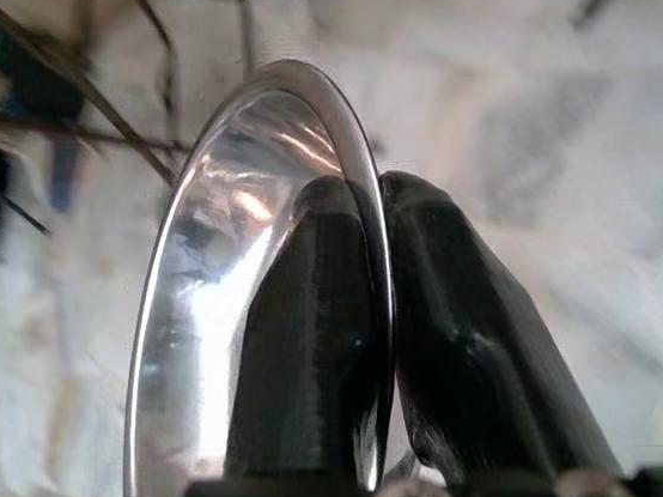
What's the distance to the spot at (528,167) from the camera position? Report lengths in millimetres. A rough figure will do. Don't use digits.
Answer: seven hundred ninety-two millimetres
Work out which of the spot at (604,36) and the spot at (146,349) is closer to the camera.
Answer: the spot at (146,349)
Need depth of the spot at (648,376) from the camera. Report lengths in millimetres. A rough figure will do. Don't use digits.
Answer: six hundred nine millimetres
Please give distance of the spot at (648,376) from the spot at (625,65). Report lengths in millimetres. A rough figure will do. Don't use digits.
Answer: five hundred three millimetres
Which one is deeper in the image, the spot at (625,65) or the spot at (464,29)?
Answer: the spot at (464,29)
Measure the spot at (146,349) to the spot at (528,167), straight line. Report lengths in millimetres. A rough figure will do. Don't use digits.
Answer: seven hundred twenty-eight millimetres
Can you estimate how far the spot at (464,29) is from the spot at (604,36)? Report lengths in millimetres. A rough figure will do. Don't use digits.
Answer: two hundred fifty-one millimetres
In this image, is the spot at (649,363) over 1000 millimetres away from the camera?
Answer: nope
